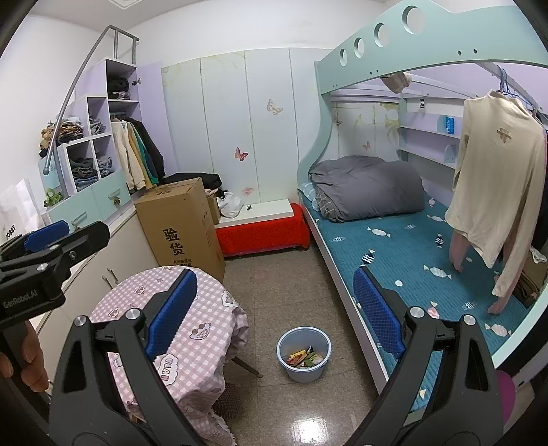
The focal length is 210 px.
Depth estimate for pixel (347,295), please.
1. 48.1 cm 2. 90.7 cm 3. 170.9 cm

2. 90.7 cm

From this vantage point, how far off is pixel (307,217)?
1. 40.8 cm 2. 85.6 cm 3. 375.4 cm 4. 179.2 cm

4. 179.2 cm

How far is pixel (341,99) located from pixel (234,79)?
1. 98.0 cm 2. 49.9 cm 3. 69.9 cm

1. 98.0 cm

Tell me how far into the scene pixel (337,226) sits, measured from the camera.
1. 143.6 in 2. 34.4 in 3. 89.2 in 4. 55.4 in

4. 55.4 in

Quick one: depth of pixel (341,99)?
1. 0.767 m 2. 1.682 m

2. 1.682 m

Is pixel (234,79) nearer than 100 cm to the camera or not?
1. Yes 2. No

2. No

